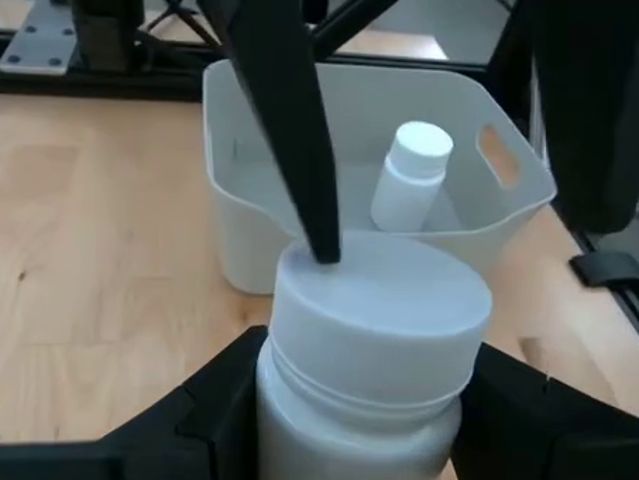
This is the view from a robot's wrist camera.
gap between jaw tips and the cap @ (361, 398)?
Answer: About 46 mm.
